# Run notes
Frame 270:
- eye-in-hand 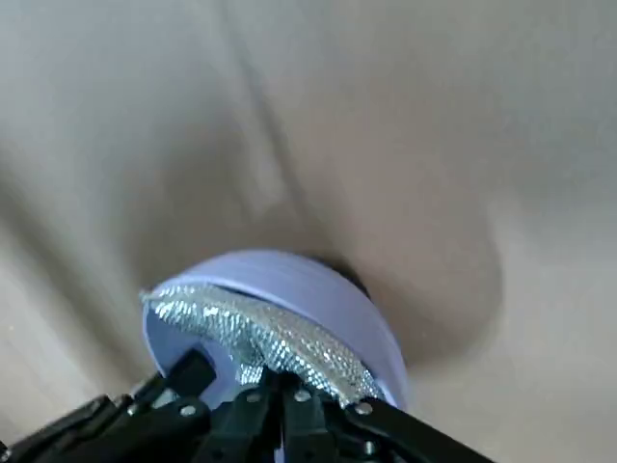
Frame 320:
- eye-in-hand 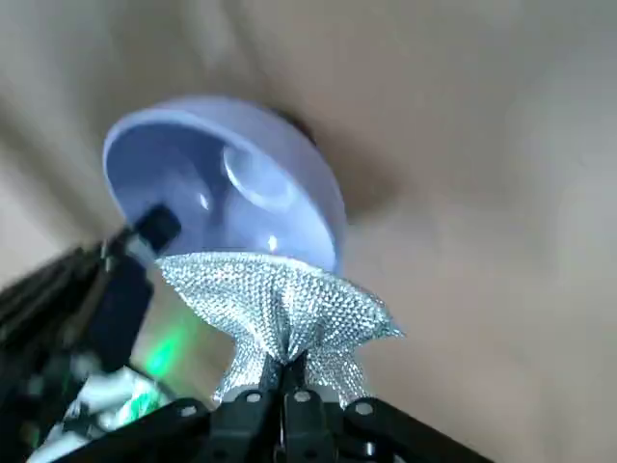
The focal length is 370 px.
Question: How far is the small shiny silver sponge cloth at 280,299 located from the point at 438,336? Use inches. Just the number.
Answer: 8.1

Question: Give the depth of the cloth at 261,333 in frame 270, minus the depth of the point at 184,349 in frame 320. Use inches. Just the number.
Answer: -17.7

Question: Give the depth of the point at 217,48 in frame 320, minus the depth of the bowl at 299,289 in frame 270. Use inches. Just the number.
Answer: 2.2

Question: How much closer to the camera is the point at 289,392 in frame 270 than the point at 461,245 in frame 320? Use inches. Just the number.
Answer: 4.2

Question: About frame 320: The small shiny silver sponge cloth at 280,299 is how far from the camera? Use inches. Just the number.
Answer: 5.1

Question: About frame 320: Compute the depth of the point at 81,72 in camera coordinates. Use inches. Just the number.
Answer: 9.4

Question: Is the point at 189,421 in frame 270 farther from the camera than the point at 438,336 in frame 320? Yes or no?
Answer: No.

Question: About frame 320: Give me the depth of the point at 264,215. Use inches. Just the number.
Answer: 9.5

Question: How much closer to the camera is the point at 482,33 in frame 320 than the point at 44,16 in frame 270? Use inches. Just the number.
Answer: 2.0

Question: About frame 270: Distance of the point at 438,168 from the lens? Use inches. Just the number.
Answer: 5.8

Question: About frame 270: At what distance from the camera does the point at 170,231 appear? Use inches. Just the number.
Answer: 9.5

